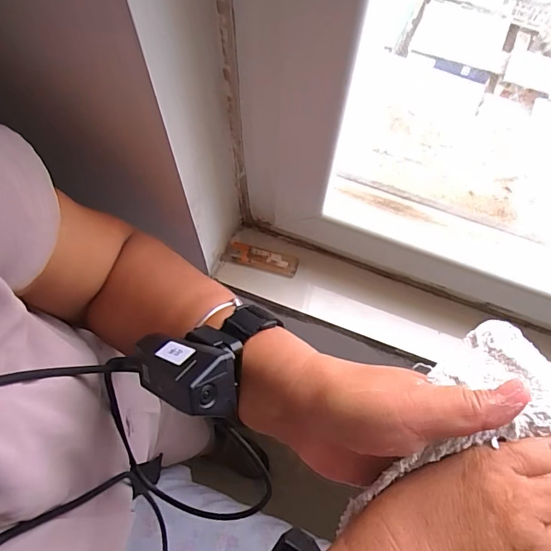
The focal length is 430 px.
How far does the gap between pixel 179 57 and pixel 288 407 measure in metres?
0.264

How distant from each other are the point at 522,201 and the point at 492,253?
0.148m

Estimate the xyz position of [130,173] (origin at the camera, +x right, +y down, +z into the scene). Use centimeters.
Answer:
(-12.3, -8.7, 37.5)

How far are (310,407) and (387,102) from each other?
20.69 inches

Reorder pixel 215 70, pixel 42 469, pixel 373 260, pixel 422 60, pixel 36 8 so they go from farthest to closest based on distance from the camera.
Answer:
pixel 422 60, pixel 373 260, pixel 215 70, pixel 36 8, pixel 42 469

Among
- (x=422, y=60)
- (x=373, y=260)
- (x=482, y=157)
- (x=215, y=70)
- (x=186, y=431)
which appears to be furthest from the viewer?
(x=186, y=431)

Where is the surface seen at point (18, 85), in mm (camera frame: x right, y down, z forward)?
(-184, -136, 318)

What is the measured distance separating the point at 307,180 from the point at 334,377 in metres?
0.231

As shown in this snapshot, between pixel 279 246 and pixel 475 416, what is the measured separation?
1.115 feet

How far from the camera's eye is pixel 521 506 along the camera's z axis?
199 millimetres

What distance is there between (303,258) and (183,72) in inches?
9.48

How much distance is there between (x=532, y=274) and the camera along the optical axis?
0.476 m

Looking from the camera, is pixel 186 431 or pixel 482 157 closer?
pixel 482 157

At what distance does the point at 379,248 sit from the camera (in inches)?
17.91

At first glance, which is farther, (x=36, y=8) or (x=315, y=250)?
(x=315, y=250)

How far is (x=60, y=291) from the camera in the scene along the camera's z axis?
28.2cm

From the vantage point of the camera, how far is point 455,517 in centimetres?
20.1

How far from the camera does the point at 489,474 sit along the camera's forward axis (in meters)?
0.208

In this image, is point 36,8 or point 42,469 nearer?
point 42,469

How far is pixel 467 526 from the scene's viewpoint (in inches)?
7.80

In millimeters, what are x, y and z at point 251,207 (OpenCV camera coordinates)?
(-27, -76, 491)

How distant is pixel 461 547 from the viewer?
0.640ft

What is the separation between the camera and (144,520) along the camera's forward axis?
730 mm
